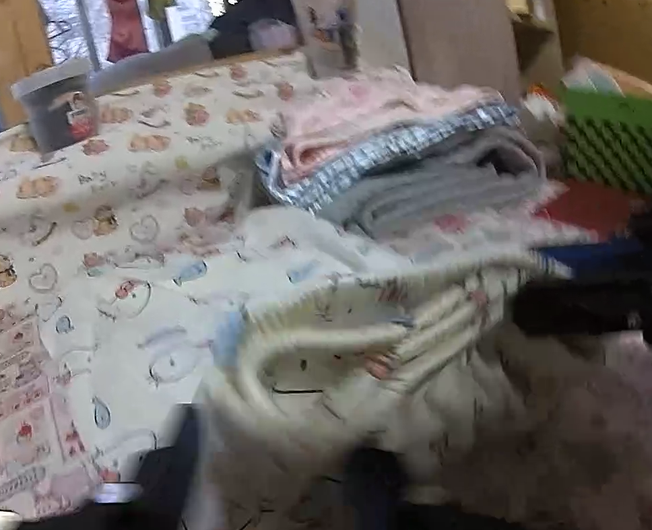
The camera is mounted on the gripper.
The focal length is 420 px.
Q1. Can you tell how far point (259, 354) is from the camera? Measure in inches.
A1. 4.3 inches

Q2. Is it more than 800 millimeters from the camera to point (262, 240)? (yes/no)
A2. no

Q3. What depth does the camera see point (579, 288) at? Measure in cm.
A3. 10.5 centimeters

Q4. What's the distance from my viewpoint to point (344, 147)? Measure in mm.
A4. 408 millimeters

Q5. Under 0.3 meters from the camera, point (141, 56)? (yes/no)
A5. no

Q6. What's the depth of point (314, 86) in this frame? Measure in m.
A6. 0.551 meters

